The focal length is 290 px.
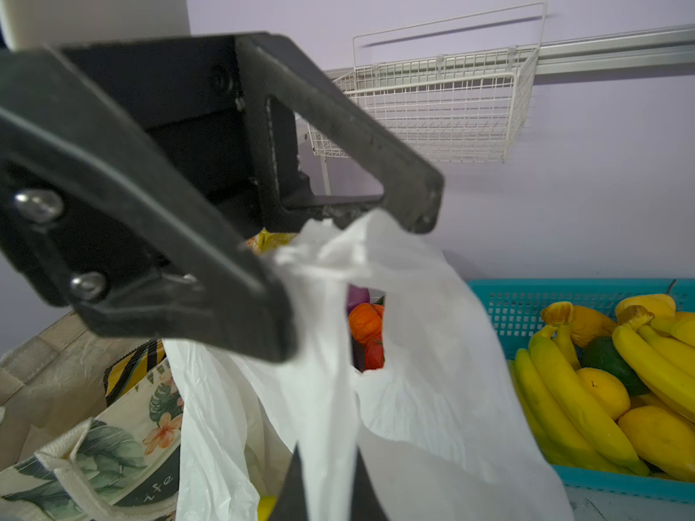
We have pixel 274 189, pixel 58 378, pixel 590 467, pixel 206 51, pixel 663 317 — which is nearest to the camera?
pixel 206 51

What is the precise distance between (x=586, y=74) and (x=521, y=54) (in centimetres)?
8.0

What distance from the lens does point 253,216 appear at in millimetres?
123

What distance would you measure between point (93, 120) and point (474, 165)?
1.791ft

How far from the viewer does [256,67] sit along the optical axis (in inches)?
3.57

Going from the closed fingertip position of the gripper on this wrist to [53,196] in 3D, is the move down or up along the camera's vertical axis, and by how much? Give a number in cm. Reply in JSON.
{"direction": "up", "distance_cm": 6.1}

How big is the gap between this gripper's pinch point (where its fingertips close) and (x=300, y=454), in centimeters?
2.9

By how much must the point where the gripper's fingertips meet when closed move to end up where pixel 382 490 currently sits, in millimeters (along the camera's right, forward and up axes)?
(22, 20, -34)

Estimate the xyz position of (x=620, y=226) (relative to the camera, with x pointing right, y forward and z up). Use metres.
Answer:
(0.395, 0.459, 0.047)

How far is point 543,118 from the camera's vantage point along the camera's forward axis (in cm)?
43.1

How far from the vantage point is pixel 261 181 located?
0.116 meters

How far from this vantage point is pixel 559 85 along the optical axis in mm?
403

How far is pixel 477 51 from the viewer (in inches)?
16.37

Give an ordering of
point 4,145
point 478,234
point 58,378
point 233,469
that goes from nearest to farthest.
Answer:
point 4,145 → point 233,469 → point 58,378 → point 478,234

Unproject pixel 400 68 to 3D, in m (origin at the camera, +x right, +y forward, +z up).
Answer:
(0.081, 0.460, 0.283)

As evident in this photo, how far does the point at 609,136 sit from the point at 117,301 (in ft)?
1.798

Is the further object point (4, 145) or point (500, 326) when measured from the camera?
point (500, 326)

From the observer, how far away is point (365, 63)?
493 millimetres

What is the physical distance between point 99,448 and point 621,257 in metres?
0.689

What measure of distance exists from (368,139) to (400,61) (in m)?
0.477

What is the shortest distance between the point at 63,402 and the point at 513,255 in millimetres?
692

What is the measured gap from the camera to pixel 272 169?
108 millimetres

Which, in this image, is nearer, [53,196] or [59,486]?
[53,196]

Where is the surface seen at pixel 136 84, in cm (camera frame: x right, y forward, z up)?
(-5.9, 7.5, 4.6)

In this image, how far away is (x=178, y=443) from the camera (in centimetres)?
30.3

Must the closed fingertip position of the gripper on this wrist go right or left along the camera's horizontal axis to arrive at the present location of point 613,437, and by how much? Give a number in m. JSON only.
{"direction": "right", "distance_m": 0.281}

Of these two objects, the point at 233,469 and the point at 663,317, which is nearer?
the point at 233,469
